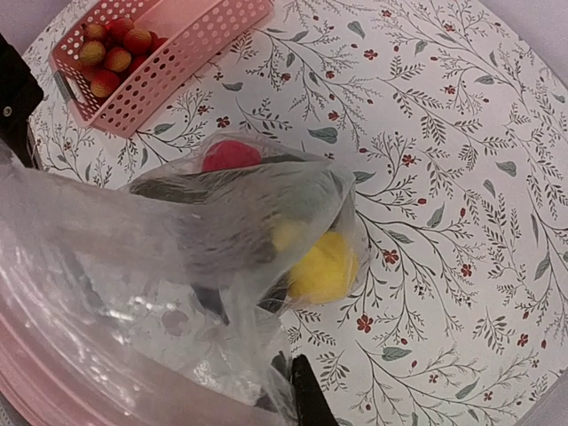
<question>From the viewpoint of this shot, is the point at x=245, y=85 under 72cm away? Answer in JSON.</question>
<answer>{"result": true}</answer>
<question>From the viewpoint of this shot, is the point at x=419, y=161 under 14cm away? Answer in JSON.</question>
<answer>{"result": false}</answer>
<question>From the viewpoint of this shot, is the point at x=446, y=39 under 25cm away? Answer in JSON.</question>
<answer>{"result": false}</answer>
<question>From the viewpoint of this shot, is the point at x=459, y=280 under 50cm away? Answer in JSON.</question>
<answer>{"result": true}</answer>
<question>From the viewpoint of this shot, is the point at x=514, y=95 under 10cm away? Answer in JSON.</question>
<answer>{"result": false}</answer>
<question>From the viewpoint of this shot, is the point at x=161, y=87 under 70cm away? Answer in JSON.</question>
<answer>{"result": true}</answer>
